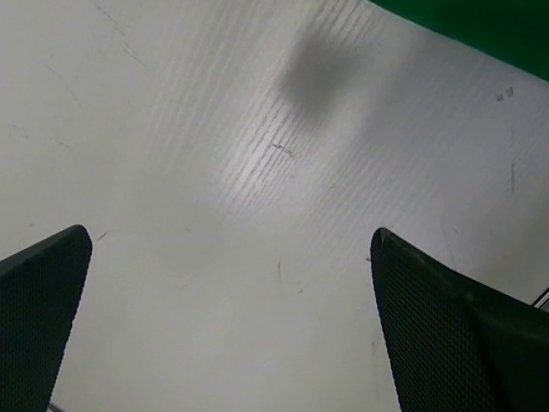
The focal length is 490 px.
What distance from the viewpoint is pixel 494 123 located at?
253 millimetres

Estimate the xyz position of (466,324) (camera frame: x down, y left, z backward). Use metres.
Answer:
(0.020, -0.032, -0.086)

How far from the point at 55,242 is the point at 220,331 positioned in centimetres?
23.0

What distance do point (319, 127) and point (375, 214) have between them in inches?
2.35

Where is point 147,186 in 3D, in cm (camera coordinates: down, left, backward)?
(-1.3, 8.2, -31.2)

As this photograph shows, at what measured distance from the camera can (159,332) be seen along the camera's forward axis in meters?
0.354

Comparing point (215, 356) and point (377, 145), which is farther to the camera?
point (215, 356)

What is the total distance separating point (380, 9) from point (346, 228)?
0.122 m

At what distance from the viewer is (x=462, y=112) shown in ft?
0.834

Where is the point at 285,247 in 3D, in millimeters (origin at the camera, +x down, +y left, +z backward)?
(25, -7, -305)

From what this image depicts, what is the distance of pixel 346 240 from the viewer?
295mm

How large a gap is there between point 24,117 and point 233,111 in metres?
0.148

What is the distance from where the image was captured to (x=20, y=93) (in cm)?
30.9

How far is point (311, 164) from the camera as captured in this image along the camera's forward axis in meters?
0.282

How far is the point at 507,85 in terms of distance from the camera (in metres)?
0.245

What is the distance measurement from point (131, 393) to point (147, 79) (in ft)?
0.806

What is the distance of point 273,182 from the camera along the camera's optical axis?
0.292m

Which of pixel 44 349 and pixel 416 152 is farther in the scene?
pixel 416 152

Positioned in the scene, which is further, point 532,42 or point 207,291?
point 207,291

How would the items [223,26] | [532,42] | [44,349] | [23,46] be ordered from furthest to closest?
[23,46] → [223,26] → [532,42] → [44,349]

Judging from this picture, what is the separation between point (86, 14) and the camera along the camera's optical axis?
279 mm

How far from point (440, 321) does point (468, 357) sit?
0.040 feet

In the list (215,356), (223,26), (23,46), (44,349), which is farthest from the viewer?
(215,356)
